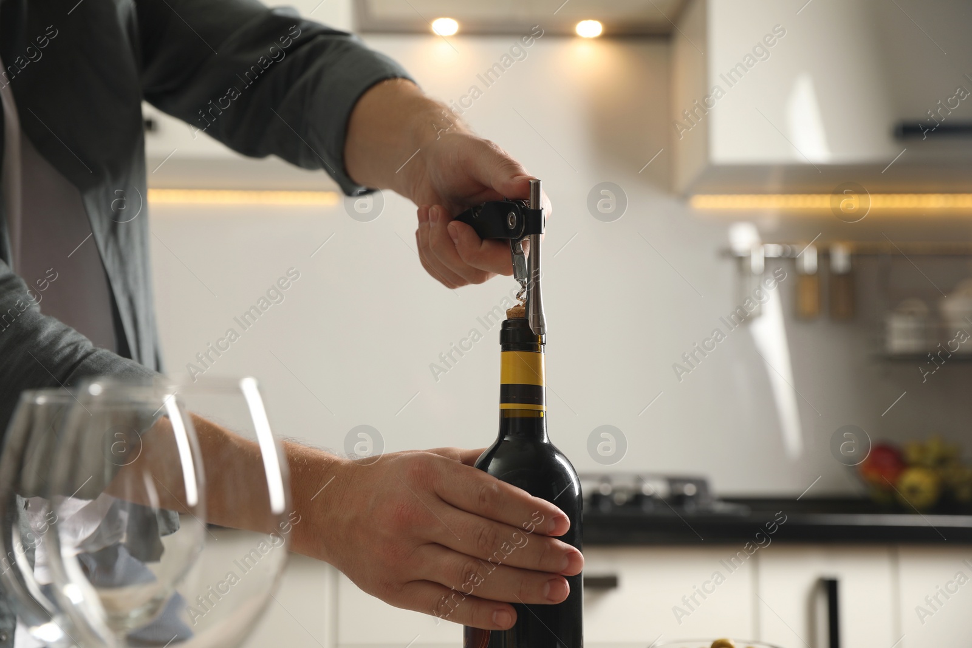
How far from the camera would you say the corkscrew lever is in cm?
=> about 72.2cm
